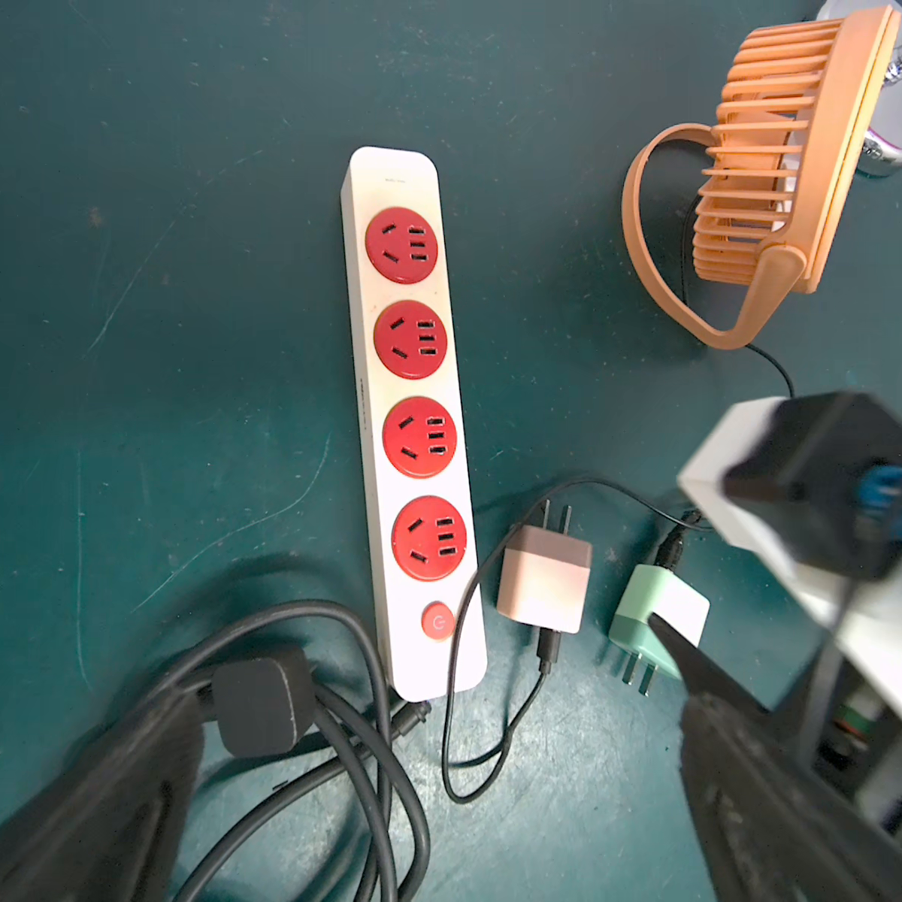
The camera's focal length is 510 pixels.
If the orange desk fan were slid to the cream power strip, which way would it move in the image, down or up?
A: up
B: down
B
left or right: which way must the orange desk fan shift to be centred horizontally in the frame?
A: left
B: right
A
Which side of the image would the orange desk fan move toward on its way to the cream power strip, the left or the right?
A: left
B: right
A
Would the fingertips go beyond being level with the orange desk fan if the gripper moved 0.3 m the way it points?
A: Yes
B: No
A
